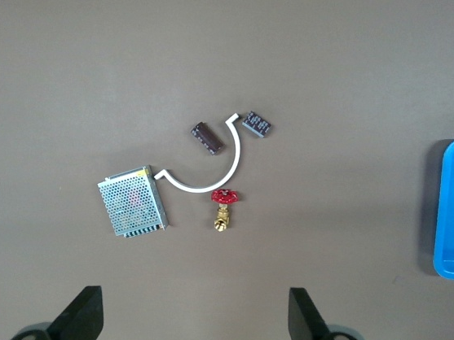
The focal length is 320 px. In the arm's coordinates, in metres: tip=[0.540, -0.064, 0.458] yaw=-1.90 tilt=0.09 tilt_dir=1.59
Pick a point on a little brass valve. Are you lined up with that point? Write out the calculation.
Little brass valve: at (222, 196)
Going straight down, the gripper lands at: (230, 189)
Offset right in the picture ≈ -0.014 m
Offset up in the picture ≈ -0.010 m
Picture right, in the arm's axes = (cos(yaw), sin(yaw)) = (cos(-1.90), sin(-1.90)) = (-0.323, -0.946)
Picture up, in the arm's axes = (-sin(yaw), cos(yaw)) = (0.946, -0.323)
Move = offset right · picture right + offset up · picture up = -0.014 · (-0.323, -0.946) + (-0.010) · (0.946, -0.323) = (-0.005, 0.016) m
Goal = tip + move = (0.540, -0.064) + (-0.005, 0.016) = (0.535, -0.048) m
Length of the move = √((-0.005)² + 0.016²) = 0.017 m
Lined up (within 0.02 m)? 0.017 < 0.02, so yes
